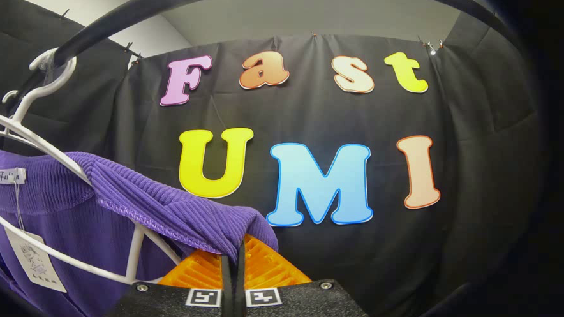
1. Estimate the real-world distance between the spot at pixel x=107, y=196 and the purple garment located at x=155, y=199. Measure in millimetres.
31 mm
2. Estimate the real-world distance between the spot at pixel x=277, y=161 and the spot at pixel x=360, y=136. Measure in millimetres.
321 mm
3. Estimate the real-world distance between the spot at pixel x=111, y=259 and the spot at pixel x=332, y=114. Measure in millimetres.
777 mm
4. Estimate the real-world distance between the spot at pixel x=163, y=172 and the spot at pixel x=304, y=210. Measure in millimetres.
600 mm
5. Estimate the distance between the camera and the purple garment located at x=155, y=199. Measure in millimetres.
101 mm
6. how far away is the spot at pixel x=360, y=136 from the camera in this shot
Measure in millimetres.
710 mm
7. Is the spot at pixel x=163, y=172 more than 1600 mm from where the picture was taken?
Nope
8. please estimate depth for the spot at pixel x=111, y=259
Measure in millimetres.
120 mm
